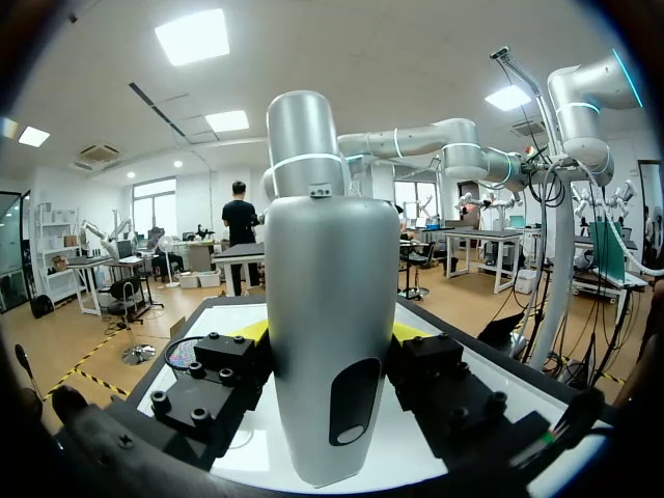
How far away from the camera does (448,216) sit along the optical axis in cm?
524.9

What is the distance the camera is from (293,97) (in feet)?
0.827

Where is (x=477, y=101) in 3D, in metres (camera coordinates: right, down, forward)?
(2.089, -2.016, 2.111)

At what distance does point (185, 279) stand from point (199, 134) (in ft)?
8.262

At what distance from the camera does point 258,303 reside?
665mm

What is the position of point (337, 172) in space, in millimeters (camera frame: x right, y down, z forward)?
(8, -92, 280)

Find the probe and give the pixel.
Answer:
[332,332]

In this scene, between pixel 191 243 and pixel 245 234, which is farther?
pixel 191 243

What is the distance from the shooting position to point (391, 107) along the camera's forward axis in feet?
8.964

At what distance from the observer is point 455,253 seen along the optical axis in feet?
15.664

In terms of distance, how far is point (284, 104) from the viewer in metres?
0.252

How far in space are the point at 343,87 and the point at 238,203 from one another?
206.6cm

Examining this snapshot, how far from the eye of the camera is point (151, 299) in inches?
90.84

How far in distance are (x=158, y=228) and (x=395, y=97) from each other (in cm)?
533.4

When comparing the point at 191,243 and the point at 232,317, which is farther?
the point at 191,243

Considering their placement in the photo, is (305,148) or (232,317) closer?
(305,148)

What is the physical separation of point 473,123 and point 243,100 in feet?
9.085

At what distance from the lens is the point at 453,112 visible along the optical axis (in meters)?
2.615
